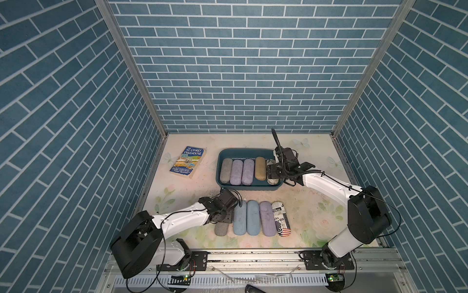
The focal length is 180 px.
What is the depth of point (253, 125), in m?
1.23
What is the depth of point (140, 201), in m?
0.97
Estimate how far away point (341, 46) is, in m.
0.85
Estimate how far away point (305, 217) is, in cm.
87.7
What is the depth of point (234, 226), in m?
0.82
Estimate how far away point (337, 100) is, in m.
1.07
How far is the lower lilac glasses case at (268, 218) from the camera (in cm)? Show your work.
Edges: (265, 200), (271, 236)
True size ~ 16.3 cm
Apparent size = sqrt((271 - 265)**2 + (236 - 200)**2) = 36 px
Depth = focal length * true size / apparent size = 180 * 16.3 / 36 = 81.5 cm
